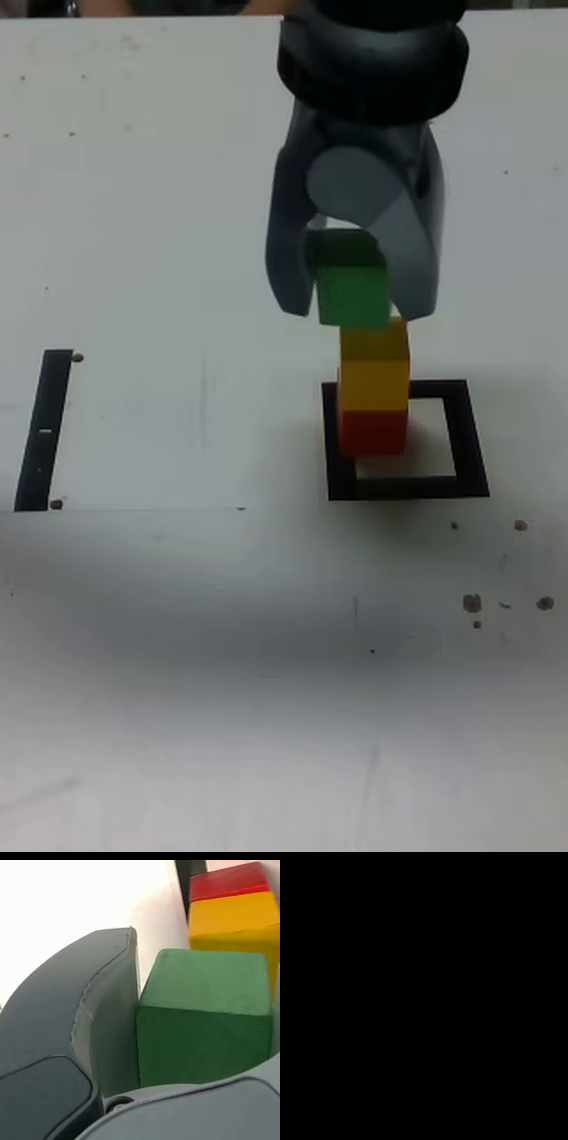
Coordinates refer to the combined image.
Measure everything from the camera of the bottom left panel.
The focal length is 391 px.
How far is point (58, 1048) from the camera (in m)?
0.077
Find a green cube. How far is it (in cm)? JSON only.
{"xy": [204, 1016], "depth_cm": 11.2}
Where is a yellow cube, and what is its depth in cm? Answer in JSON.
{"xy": [235, 921], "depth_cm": 17.3}
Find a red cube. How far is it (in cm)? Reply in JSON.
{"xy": [229, 880], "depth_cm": 21.0}
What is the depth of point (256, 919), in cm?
17.0
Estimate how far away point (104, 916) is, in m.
0.258
